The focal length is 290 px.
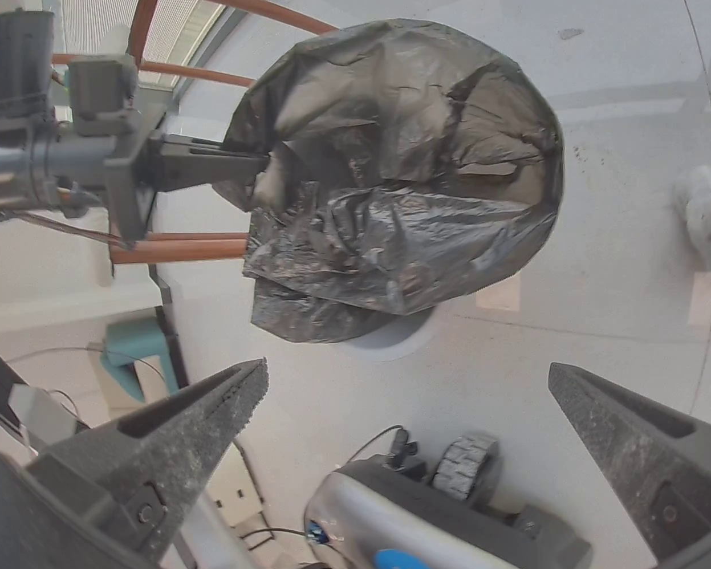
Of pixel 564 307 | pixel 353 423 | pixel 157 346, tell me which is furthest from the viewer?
pixel 157 346

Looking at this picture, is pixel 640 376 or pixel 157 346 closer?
pixel 640 376

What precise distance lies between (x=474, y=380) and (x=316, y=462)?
0.688m

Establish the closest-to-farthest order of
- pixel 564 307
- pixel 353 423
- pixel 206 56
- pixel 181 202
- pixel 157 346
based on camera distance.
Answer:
1. pixel 564 307
2. pixel 353 423
3. pixel 206 56
4. pixel 181 202
5. pixel 157 346

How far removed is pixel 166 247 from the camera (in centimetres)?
36.1

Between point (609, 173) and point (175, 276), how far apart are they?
2.476 metres

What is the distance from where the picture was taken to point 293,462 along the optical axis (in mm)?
1041

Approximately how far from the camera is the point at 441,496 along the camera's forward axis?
0.350 meters

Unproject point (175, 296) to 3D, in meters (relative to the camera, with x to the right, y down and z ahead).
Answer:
(-1.411, 0.133, 2.209)

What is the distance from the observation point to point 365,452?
0.681 metres

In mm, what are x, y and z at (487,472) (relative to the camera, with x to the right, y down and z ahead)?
(180, 288, 379)

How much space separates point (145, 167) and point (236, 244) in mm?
272

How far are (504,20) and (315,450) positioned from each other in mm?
1107

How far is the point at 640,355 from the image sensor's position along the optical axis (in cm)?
25.8

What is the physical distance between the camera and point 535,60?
255mm

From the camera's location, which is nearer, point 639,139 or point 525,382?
point 639,139

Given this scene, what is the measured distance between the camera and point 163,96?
1554 millimetres

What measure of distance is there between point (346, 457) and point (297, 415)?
0.728ft

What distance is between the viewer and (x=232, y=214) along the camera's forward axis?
3.274 feet

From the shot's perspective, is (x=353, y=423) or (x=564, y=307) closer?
(x=564, y=307)

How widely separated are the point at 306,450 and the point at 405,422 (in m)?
0.509

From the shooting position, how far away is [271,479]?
1.321 metres

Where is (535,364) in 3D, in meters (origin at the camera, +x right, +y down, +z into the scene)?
(0.246, 0.121, 0.365)
